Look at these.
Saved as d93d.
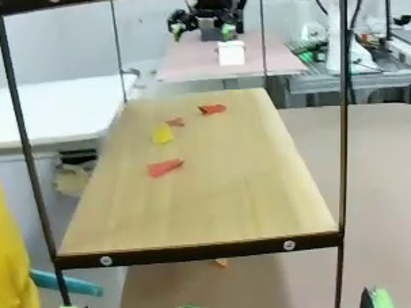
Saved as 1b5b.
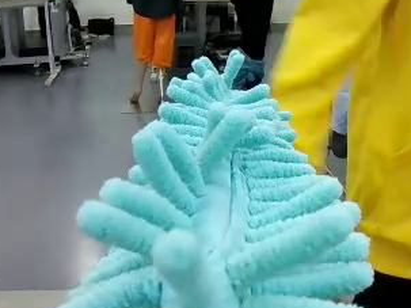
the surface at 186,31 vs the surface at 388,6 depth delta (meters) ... 3.9
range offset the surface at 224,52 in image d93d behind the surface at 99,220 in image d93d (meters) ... 1.7
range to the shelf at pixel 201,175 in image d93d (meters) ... 0.4
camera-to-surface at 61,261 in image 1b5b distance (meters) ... 2.0
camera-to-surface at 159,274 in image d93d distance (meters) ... 0.6
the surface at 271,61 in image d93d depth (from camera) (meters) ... 2.0
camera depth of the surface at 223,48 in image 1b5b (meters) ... 4.5
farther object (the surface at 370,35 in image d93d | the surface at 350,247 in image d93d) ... surface at 370,35 in image d93d
